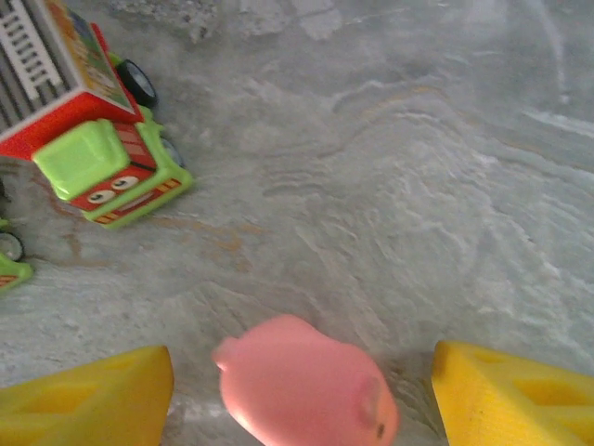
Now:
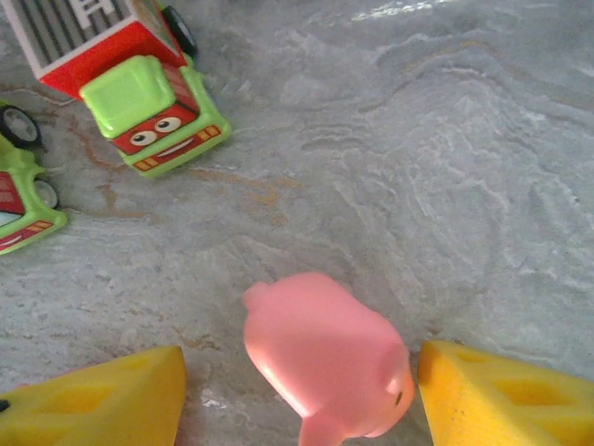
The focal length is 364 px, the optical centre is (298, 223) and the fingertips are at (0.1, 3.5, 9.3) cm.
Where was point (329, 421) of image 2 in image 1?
out of view
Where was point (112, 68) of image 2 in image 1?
[64, 133]
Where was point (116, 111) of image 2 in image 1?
[69, 174]
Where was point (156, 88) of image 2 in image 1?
[109, 152]
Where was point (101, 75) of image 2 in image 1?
[54, 140]
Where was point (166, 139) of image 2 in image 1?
[124, 196]
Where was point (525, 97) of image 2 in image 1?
[477, 140]
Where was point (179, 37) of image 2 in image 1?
[135, 91]
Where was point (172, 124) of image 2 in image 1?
[128, 182]
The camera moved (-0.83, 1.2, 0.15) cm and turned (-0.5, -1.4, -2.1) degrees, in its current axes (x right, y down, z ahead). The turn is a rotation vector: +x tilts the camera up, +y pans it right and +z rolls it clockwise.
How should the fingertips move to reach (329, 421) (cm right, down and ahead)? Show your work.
In image 1: out of view, so can't triangulate
Depth by eye ≈ 7.8 cm
Right of the camera = (x - centre x) × depth / focal length = (329 - 298) × 7.8 / 364 = 0.7 cm
Down from the camera = (y - centre y) × depth / focal length = (421 - 223) × 7.8 / 364 = 4.2 cm
From the fingertips = (right, down, depth) - fingertips = (0.7, 4.2, 7.8) - (0.1, 3.5, 9.3) = (0.6, 0.7, -1.5) cm
Between the fingers? yes
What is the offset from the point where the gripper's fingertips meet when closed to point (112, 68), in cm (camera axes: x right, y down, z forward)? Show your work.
In image 1: (64, 133)
Lens distortion: small
Without the rotation = (64, 133) rotated by (0.5, 1.4, 2.1) degrees = (79, 123)
Shift in y = 123 - 68 = 55 px
Pixels from centre = 123 - 223 = -100 px
Depth = (focal length × move down - pixels from centre × move ahead) / shift = (364 × 1.2 - (-100) × 0.15) / 55 = (436.8 - (-15)) / 55 = 451.8 / 55 = 8.2 cm
Right of the camera = (x - centre x) × depth / focal length = (112 - 298) × 8.2 / 364 = -4.2 cm
Down from the camera = (y - centre y) × depth / focal length = (68 - 223) × 8.2 / 364 = -3.5 cm
From the fingertips = (right, down, depth) - fingertips = (-4.2, -3.5, 8.2) - (0.1, 3.5, 9.3) = (-4.3, -7.0, -1.1) cm
Between the fingers? no
